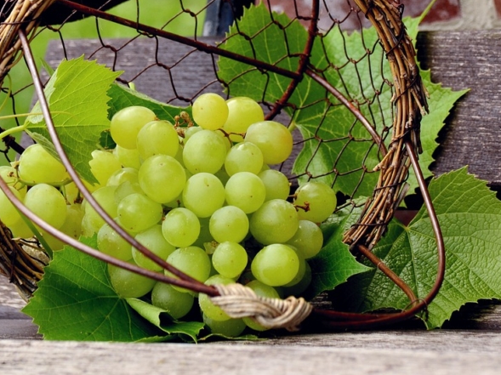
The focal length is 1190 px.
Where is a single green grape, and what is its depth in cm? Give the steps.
Location: (105, 205)
Endpoints: (83, 235), (113, 185)
Span in the image = √((113 - 83)² + (235 - 185)²) = 58 px
Actual span ≈ 2.7 cm
Distance from the camera = focal length × actual span / span in the image = 1190 × 2.7 / 58 = 55.4 cm
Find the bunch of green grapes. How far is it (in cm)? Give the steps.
Location: (199, 207)
Endpoints: (20, 162), (322, 238)
Span in the image = √((322 - 20)² + (238 - 162)²) = 311 px
Actual span ≈ 14.1 cm
Distance from the camera = focal length × actual span / span in the image = 1190 × 14.1 / 311 = 54.0 cm
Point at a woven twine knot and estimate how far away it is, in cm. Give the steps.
Location: (261, 307)
Endpoints: (213, 297), (308, 315)
Span in the image = √((308 - 213)² + (315 - 297)²) = 97 px
Actual span ≈ 3.8 cm
Distance from the camera = focal length × actual span / span in the image = 1190 × 3.8 / 97 = 46.6 cm
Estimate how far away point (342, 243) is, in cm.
55.4
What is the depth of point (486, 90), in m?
0.686
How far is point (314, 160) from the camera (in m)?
0.660
